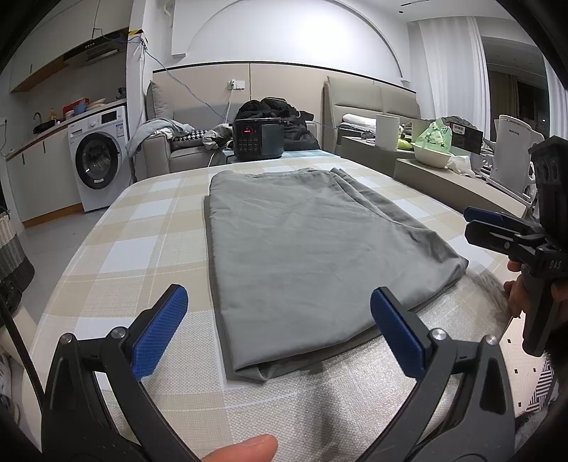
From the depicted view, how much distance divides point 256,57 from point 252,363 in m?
2.923

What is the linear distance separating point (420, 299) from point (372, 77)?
378.7 cm

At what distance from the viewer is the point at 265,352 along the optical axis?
0.448 ft

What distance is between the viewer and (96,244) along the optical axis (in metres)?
0.286

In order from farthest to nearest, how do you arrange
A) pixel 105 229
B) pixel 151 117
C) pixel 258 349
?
pixel 151 117 > pixel 105 229 > pixel 258 349

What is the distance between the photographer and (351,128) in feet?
7.931

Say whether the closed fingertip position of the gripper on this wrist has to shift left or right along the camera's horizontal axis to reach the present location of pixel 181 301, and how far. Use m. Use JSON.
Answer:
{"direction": "left", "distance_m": 0.052}

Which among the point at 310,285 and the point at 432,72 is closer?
the point at 310,285

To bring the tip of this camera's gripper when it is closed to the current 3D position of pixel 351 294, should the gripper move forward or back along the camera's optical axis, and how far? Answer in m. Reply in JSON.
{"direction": "forward", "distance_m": 0.059}

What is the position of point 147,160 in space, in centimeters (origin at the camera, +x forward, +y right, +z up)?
(143.8, -103.1, 50.2)

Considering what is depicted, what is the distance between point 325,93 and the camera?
2.575 metres

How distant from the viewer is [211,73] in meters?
1.965

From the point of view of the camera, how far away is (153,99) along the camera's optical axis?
5.057 feet

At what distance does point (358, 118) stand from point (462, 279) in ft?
9.014

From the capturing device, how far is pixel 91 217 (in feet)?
5.064

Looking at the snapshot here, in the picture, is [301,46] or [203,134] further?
[301,46]

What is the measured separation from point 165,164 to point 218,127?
51.5 cm

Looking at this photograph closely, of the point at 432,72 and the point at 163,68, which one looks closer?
the point at 163,68

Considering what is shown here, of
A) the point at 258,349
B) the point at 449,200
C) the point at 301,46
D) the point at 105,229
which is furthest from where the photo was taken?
the point at 301,46

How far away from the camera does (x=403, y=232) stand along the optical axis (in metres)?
0.286

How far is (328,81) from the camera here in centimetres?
248.0

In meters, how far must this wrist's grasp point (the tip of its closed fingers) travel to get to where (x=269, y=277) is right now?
0.090

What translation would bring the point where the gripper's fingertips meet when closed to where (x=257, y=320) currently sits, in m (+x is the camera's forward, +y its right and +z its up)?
(0.035, -0.018, -0.043)

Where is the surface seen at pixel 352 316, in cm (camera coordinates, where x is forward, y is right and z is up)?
(16.5, 6.1, -7.6)

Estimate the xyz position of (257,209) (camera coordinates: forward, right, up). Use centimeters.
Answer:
(35.7, -3.5, 2.6)

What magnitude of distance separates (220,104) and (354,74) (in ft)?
6.654

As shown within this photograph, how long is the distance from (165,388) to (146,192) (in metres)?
0.516
